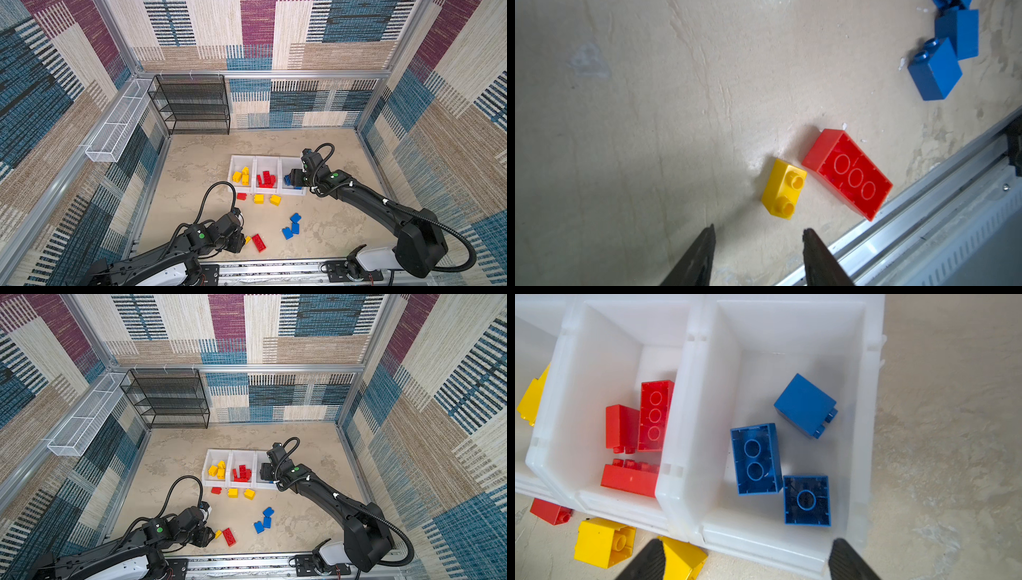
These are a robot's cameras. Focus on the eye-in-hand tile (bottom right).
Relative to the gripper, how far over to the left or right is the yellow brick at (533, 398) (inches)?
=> left by 9.4 in
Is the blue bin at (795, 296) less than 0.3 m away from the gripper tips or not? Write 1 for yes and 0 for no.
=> 1
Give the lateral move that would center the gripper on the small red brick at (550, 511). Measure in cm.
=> left by 21.2 cm
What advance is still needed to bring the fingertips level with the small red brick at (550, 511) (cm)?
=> 12.8 cm
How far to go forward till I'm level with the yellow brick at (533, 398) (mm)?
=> 186 mm
